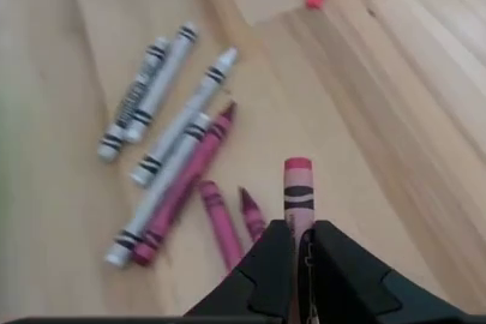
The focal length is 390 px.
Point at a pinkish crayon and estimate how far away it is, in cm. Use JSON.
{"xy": [167, 214], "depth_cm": 17.4}
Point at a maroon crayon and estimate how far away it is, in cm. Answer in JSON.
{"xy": [228, 239], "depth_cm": 16.7}
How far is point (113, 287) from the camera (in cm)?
16.6
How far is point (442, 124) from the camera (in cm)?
19.3
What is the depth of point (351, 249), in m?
0.086
